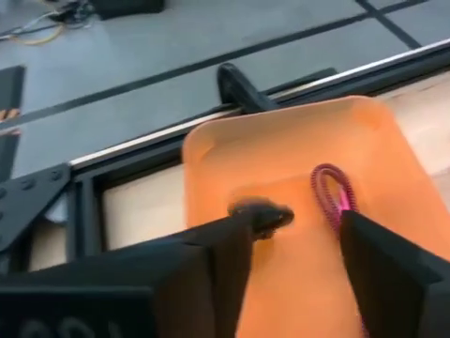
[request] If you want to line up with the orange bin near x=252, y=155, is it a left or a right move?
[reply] left
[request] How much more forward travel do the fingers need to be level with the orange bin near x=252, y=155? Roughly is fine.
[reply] 12 centimeters
